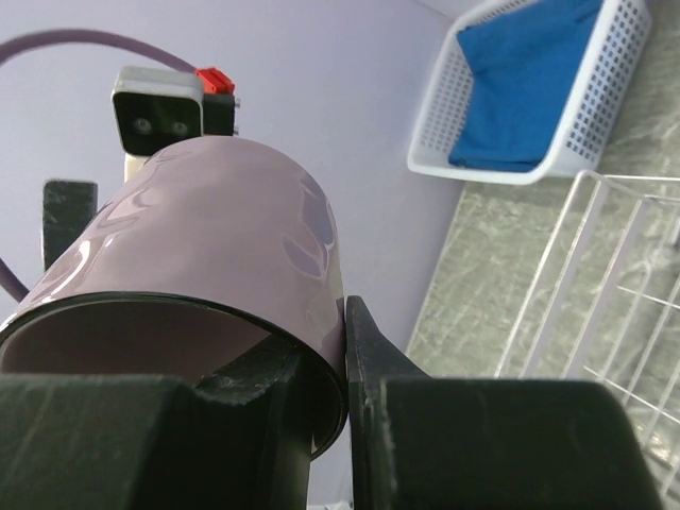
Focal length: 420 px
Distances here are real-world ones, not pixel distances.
point-to-point distance the spot at pixel (169, 164)–the spot at pixel (209, 490)	110 millimeters
distance from camera to the spot at pixel (209, 490)	46 millimeters
dist the spot at pixel (471, 459) to the spot at pixel (252, 138)	689 millimeters
measured depth of the spot at pixel (606, 57)	437 millimeters
